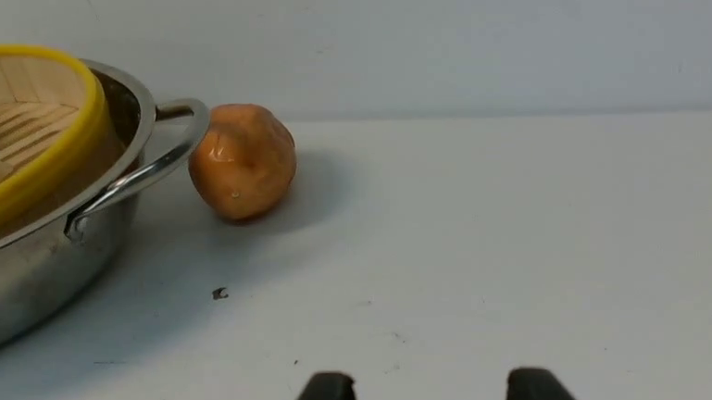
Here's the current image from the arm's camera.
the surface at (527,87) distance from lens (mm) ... 575
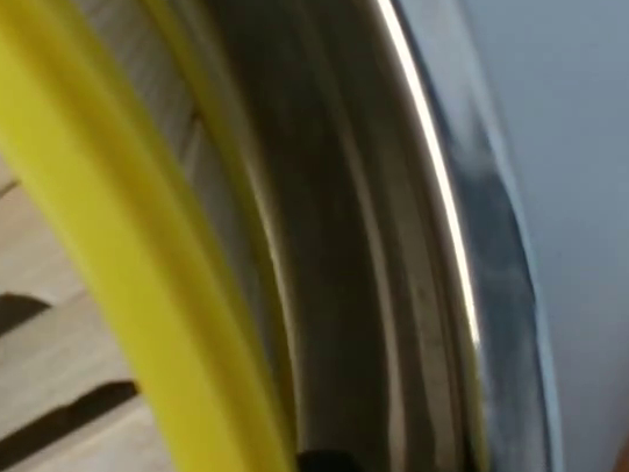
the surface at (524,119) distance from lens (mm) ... 154
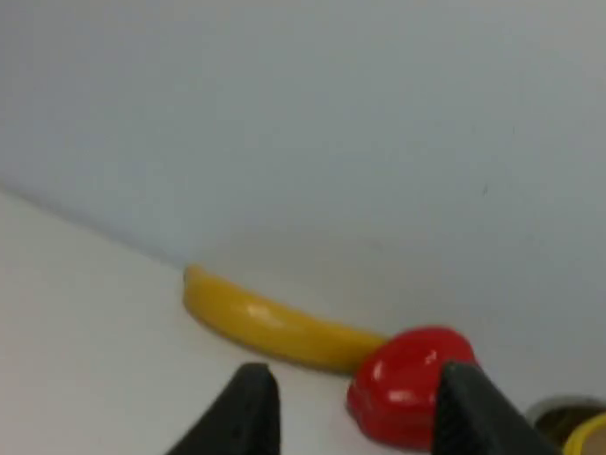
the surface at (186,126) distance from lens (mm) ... 546
